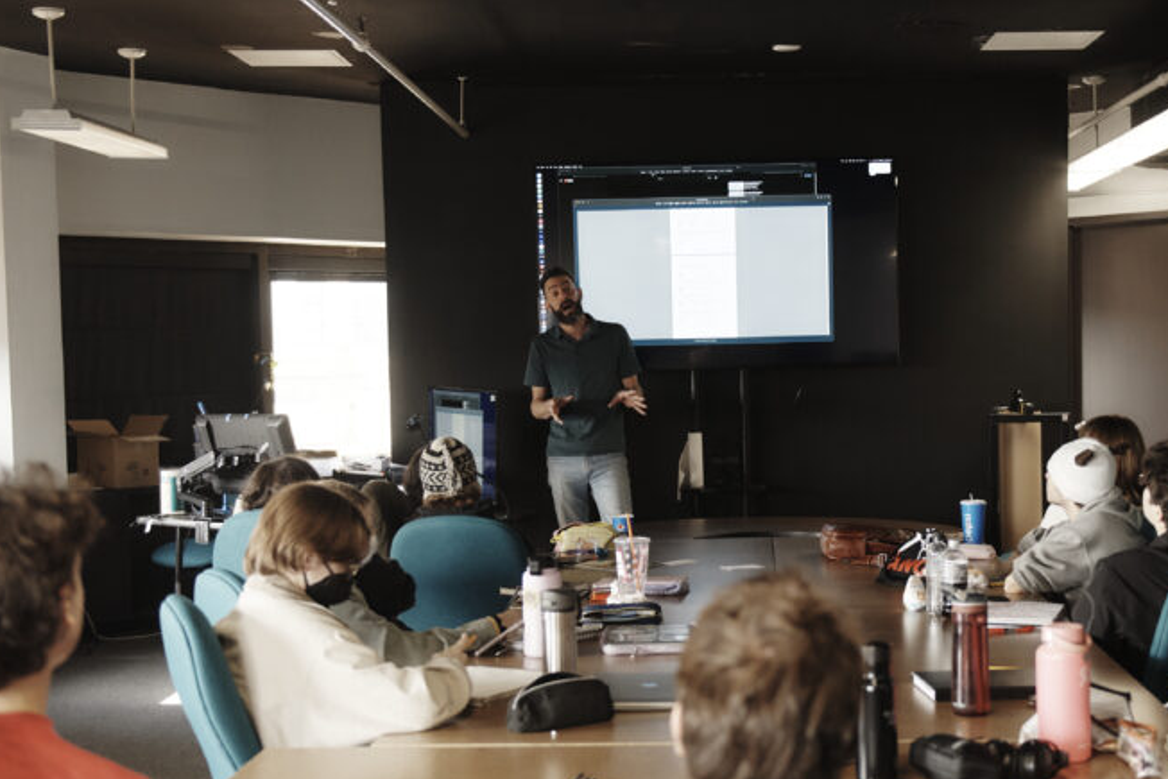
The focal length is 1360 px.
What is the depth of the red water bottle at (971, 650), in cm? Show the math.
Edges: (972, 598), (971, 716)
Physical size ≈ 21.4 cm
Size in pixels = √((972 - 971)² + (716 - 598)²) = 118 px
Distance from the camera = focal length · physical size / size in pixels = 1360 · 21.4 / 118 = 246.6 cm
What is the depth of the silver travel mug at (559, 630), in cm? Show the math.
Edges: (559, 587), (561, 672)
Physical size ≈ 18.0 cm
Size in pixels = √((561 - 559)² + (672 - 587)²) = 85 px
Distance from the camera = focal length · physical size / size in pixels = 1360 · 18.0 / 85 = 288.0 cm
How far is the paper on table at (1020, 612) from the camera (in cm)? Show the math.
Edges: (987, 614), (1061, 612)
Physical size ≈ 17.9 cm
Size in pixels = √((1061 - 987)² + (614 - 612)²) = 74 px
Distance from the camera = focal length · physical size / size in pixels = 1360 · 17.9 / 74 = 329.0 cm
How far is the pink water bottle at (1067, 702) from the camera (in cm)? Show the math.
Edges: (1067, 622), (1071, 764)
Physical size ≈ 22.9 cm
Size in pixels = √((1071 - 1067)² + (764 - 622)²) = 142 px
Distance from the camera = focal length · physical size / size in pixels = 1360 · 22.9 / 142 = 219.3 cm
